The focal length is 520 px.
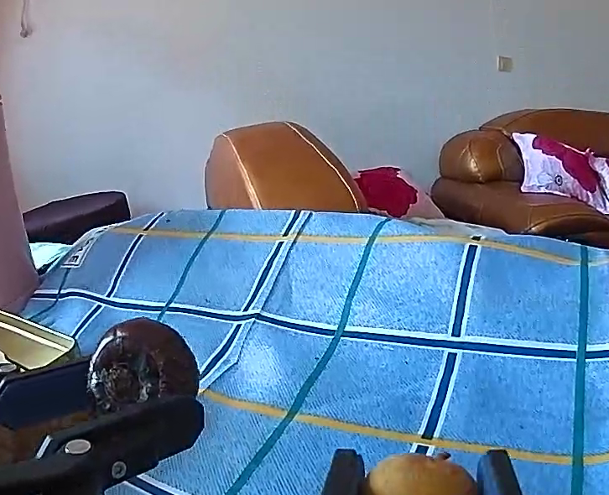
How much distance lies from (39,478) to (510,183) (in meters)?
2.446

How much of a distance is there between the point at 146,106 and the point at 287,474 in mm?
2433

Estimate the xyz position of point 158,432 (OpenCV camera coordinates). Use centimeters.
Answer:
(-4.4, 5.1, 13.8)

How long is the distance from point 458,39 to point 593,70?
3.094 ft

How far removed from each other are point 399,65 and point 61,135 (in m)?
1.735

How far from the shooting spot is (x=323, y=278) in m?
0.372

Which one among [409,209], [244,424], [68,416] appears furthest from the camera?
[409,209]

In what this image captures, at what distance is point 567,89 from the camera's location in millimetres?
2715

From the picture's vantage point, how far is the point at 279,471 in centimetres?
23.4

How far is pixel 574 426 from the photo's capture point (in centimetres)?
22.8

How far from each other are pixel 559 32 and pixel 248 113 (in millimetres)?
1848

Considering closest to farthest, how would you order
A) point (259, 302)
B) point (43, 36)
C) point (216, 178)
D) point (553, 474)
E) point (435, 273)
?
point (553, 474)
point (435, 273)
point (259, 302)
point (216, 178)
point (43, 36)

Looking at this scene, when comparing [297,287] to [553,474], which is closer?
[553,474]

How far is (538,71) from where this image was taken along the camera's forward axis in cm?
266.4

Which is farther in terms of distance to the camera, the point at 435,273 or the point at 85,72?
the point at 85,72

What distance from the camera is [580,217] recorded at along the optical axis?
190.4cm

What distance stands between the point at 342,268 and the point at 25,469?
0.948ft

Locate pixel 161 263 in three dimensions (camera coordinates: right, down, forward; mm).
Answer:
(-127, 11, 446)

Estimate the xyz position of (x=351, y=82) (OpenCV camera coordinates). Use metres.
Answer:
(0.211, -0.844, 2.536)

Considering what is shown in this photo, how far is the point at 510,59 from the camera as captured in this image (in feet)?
8.616

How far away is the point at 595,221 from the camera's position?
191.0cm

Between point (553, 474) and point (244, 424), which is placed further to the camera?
point (244, 424)

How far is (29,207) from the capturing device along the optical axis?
2391mm
